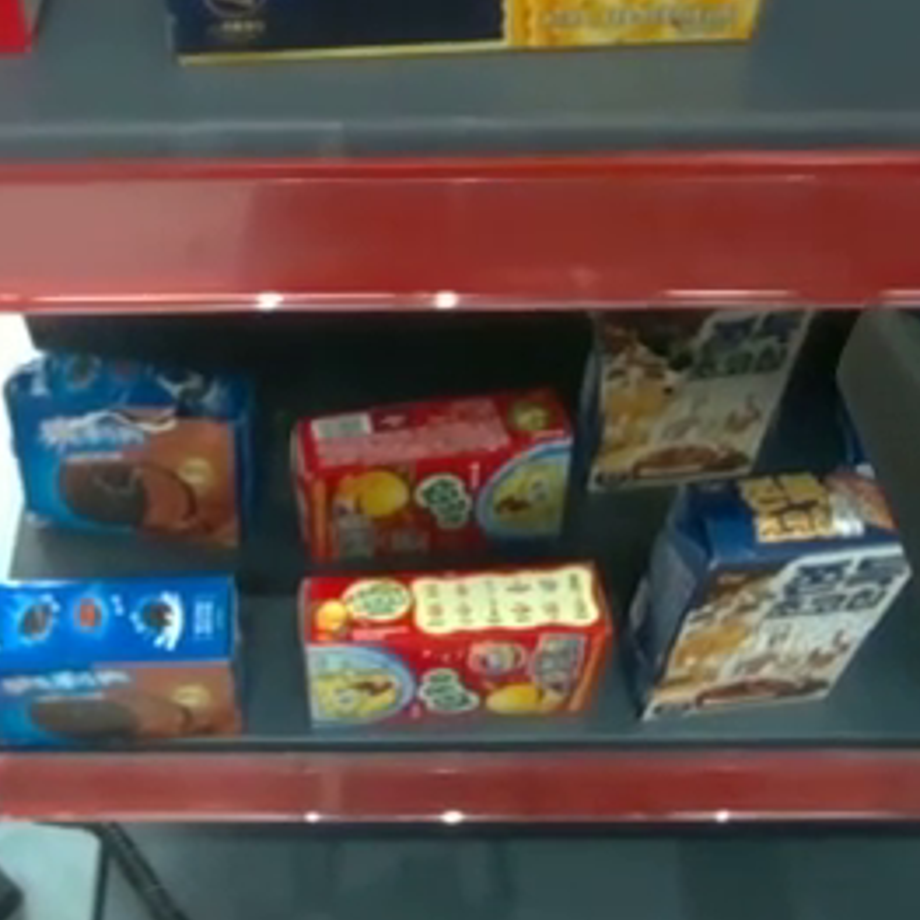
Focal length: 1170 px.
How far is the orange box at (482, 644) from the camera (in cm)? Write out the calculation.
Real size ~ 14.6 cm
Edge pixels: (307, 654), (607, 637)
Size in pixels = sqrt((607 - 307)**2 + (654 - 637)**2) = 300 px
Distance = focal length * real size / size in pixels = 1170 * 14.6 / 300 = 56.9 cm
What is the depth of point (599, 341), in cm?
60.4
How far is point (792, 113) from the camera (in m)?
0.30
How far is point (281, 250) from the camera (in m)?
0.30
